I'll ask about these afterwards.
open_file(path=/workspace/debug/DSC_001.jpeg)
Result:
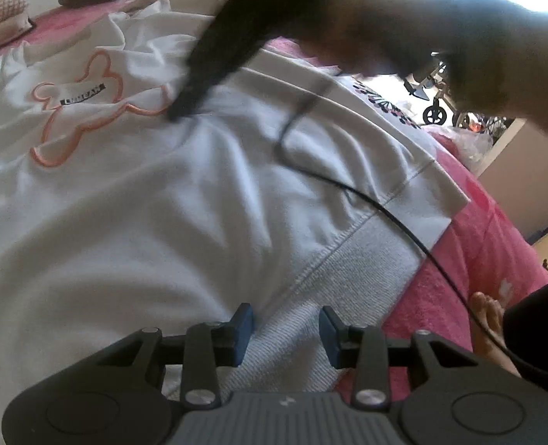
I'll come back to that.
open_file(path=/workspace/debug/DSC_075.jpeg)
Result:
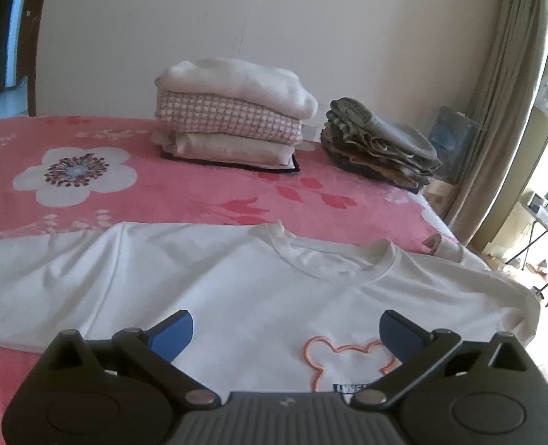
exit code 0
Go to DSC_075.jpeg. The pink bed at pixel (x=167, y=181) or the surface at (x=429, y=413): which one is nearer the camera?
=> The surface at (x=429, y=413).
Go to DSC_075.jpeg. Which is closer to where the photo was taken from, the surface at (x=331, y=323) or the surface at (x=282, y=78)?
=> The surface at (x=331, y=323).
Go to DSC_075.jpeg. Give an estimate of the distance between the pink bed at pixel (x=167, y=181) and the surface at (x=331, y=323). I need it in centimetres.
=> About 35.3 cm.
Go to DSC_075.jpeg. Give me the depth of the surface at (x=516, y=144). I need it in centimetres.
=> About 107.7 cm.
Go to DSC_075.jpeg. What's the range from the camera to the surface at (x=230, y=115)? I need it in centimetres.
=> About 50.5 cm.
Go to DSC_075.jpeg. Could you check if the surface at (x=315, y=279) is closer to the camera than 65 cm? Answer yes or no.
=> Yes.
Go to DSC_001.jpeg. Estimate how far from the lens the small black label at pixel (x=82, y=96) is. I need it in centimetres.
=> About 23.5 cm.
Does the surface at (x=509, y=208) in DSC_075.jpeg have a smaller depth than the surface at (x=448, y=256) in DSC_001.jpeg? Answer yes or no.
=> No.
